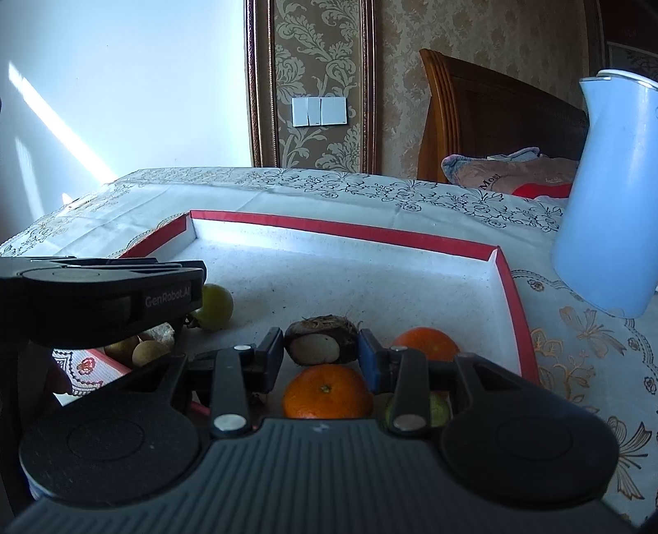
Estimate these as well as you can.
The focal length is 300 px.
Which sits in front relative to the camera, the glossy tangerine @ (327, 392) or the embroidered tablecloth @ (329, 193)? the glossy tangerine
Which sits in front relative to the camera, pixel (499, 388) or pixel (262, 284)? pixel (499, 388)
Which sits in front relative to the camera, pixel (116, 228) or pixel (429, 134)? pixel (116, 228)
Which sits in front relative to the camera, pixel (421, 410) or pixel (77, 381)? pixel (421, 410)
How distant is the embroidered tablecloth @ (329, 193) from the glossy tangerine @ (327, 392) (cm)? approximately 35.3 centimetres
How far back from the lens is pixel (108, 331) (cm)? approximately 7.7 centimetres
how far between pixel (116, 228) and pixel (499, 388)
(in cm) approximately 47.0 centimetres
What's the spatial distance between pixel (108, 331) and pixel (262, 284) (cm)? approximately 17.8 centimetres
